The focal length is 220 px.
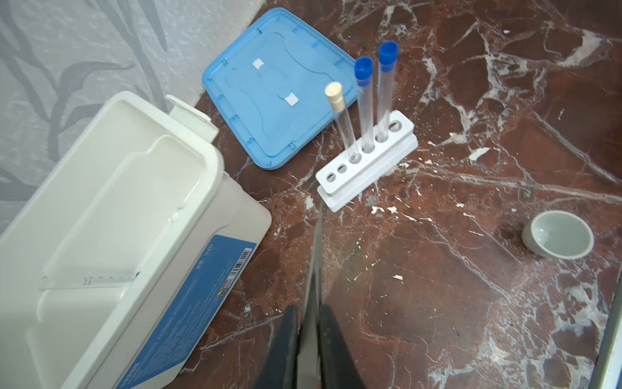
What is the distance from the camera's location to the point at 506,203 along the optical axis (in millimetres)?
268

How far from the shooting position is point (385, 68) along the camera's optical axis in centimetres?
19.6

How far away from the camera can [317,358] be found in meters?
0.069

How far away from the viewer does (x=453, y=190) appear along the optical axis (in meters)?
0.290

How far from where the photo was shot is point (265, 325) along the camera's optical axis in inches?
12.17

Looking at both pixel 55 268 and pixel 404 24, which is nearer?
pixel 55 268

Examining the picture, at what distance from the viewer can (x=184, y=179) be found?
40.2cm

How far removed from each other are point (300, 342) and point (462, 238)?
27.3 centimetres

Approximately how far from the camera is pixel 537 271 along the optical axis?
9.43 inches

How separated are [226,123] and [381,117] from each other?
1.099ft

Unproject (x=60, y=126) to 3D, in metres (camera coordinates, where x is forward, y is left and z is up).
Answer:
(0.377, 0.433, 0.108)

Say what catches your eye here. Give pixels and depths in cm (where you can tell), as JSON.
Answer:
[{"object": "metal tweezers", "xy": [314, 265]}, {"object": "big bin", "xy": [209, 175], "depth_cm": 19.4}, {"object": "small cup", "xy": [557, 239], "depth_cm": 22.7}, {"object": "white rack", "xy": [366, 162], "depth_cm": 28.7}, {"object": "blue lid", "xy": [269, 101], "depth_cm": 43.3}]

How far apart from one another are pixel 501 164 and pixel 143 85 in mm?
639

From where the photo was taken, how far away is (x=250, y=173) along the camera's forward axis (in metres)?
0.399

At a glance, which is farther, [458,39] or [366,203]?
[458,39]

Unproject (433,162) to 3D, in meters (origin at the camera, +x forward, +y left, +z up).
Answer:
(0.309, -0.175, 0.041)

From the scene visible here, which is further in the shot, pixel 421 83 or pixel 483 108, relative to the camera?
pixel 421 83

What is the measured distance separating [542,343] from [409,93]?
0.331 metres
